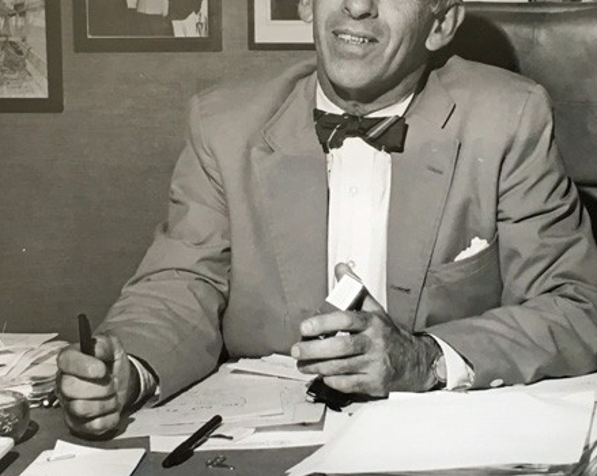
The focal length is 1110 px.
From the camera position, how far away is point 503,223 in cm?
164

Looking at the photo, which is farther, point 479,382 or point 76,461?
point 479,382

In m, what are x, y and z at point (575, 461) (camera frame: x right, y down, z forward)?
(0.22, 0.18, 0.87)

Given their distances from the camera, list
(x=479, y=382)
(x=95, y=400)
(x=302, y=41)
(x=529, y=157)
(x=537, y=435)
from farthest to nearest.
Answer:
(x=302, y=41) → (x=529, y=157) → (x=479, y=382) → (x=95, y=400) → (x=537, y=435)

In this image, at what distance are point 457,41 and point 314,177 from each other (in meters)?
0.41

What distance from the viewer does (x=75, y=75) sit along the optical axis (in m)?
2.55

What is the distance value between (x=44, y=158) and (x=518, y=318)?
58.9 inches

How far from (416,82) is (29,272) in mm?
1253

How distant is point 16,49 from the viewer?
256 centimetres

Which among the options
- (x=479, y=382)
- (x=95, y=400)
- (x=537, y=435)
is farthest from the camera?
(x=479, y=382)

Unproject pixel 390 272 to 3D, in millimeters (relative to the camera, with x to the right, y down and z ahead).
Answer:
(138, 52, 1657)

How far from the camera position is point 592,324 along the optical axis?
4.79 ft

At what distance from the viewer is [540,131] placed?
5.38 feet

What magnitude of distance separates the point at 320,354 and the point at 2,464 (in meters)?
0.34

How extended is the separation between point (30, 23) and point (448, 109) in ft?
4.05

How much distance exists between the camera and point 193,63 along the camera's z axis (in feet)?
8.31

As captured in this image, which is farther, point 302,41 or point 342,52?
point 302,41

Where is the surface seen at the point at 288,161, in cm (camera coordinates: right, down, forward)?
(-1, -11, 164)

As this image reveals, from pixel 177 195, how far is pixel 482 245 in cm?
47

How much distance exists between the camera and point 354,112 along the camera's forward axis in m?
1.73

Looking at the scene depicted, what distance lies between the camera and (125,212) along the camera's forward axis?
2603mm

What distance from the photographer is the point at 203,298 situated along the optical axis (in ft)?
5.25

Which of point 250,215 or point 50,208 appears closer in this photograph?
point 250,215
